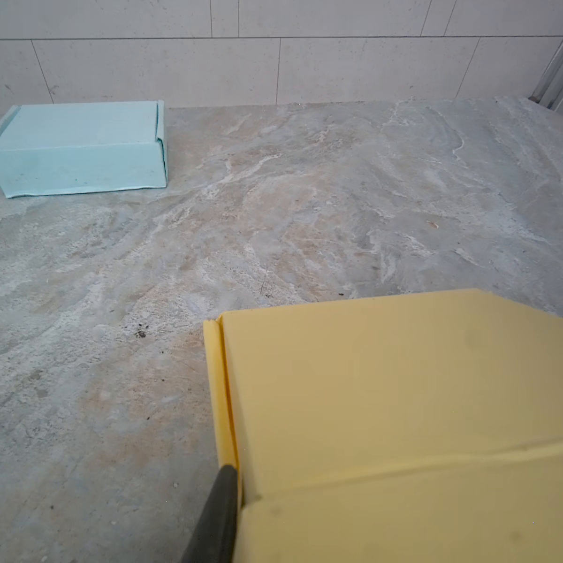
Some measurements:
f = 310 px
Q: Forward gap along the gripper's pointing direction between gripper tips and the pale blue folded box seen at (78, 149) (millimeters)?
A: Approx. 248mm
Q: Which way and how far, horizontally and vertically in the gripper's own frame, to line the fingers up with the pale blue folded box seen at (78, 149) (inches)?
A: Left by 5.8in, up by 2.9in
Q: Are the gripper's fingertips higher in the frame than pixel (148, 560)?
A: Yes
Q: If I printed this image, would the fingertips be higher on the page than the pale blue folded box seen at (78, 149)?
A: No
